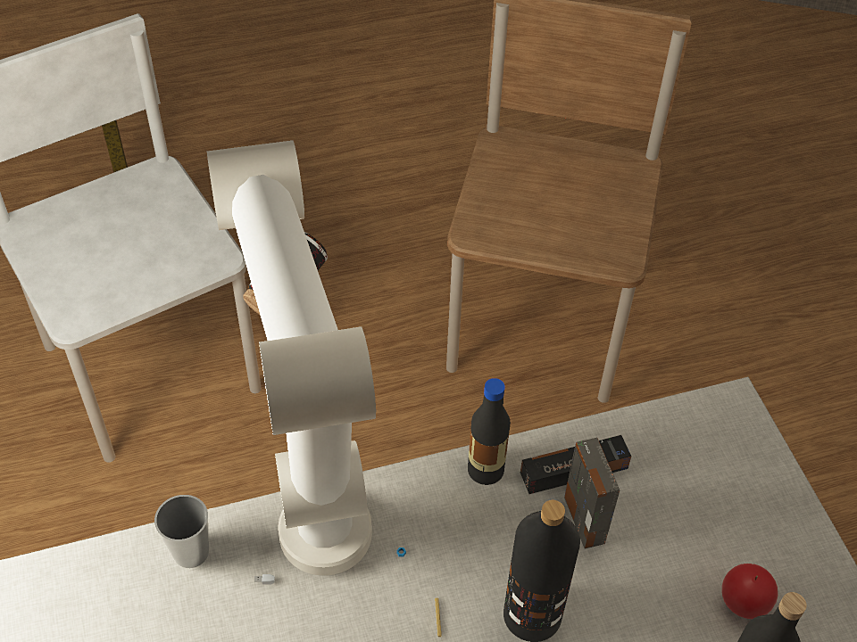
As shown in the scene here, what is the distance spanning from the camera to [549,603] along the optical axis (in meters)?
1.68

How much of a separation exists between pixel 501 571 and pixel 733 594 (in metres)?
0.35

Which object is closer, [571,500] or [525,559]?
[525,559]

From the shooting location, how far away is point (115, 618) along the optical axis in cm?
178.8

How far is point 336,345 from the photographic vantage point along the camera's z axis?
1.36m

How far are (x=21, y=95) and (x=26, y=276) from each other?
0.38 m

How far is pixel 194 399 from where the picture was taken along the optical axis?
291.8cm

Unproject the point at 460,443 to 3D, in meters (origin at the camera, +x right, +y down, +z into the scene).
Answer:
(0.075, 0.291, 2.855)

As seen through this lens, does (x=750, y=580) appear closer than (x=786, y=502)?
Yes

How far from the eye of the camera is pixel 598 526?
5.992 ft

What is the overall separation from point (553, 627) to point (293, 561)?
1.327 feet

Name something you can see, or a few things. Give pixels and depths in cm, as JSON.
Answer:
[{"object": "box", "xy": [591, 492], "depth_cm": 177.7}]

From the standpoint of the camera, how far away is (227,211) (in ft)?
5.32

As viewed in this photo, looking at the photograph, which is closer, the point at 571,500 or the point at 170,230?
the point at 571,500

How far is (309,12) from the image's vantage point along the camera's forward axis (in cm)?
387.5

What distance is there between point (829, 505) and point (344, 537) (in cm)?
141.2

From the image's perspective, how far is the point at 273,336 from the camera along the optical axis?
1.42 metres

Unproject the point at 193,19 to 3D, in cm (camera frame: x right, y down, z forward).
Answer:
(-75.1, -96.5, 384.3)
